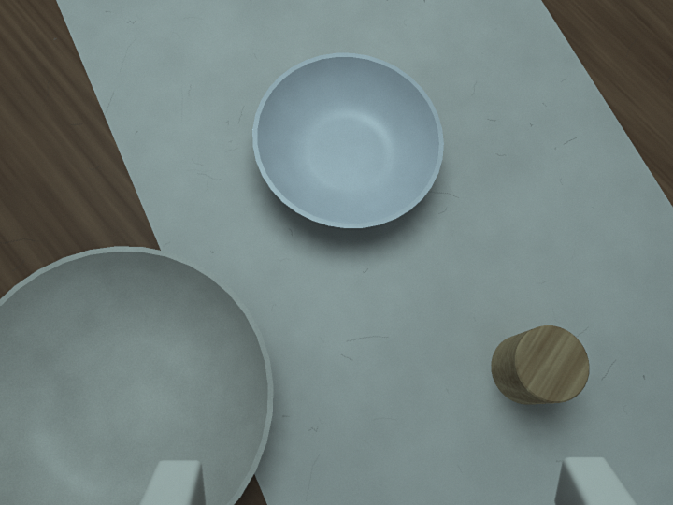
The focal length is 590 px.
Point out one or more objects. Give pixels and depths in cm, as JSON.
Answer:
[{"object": "cylinder", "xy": [540, 366], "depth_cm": 32.8}, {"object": "bowl", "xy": [348, 140], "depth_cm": 39.7}]

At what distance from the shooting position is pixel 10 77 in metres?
0.395

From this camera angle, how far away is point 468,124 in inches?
16.24

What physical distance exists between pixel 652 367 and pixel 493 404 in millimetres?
109

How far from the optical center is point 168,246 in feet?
1.220

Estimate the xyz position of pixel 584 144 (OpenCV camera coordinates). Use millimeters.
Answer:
(175, -76, 416)

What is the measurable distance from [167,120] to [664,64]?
0.365 metres

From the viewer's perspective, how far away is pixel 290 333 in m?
0.363

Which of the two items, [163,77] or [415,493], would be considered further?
[163,77]

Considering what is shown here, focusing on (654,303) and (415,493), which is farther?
(654,303)

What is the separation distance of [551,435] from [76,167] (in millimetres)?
344

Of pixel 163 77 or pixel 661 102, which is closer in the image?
pixel 163 77

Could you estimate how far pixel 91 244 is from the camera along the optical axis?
0.369 metres

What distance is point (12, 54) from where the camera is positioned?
400 millimetres

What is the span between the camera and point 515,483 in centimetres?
35.1

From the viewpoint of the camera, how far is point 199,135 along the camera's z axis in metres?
0.394

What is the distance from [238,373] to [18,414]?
0.123m

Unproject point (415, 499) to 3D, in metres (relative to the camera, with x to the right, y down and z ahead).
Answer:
(0.046, 0.144, 0.344)
